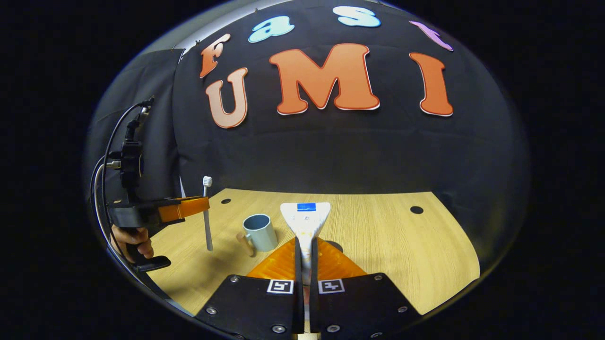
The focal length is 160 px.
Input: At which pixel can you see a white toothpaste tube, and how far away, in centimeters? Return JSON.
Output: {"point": [306, 217], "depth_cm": 15}
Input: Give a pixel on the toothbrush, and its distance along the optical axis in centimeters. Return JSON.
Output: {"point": [207, 226], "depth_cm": 25}
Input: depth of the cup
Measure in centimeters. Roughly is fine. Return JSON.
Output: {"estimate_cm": 31}
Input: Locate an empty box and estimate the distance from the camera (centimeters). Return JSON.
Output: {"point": null, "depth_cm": null}
